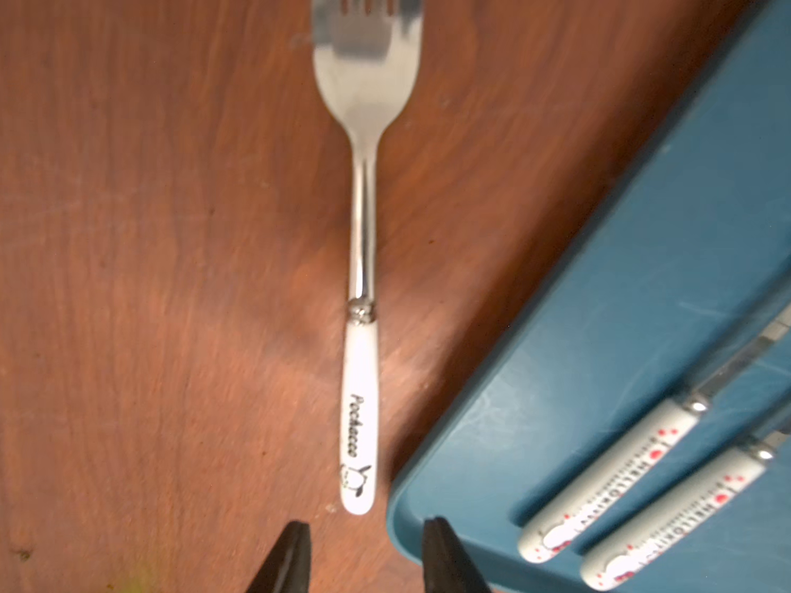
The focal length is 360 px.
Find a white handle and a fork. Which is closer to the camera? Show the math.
White handle: at (634, 454), depth: about 11.9 cm
Fork: at (364, 34), depth: about 7.6 cm
Depths: 7.6 < 11.9
Answer: fork
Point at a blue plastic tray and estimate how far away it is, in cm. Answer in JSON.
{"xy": [687, 248], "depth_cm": 9.7}
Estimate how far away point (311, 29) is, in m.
0.076
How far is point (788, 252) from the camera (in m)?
0.097
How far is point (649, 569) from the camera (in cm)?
17.3
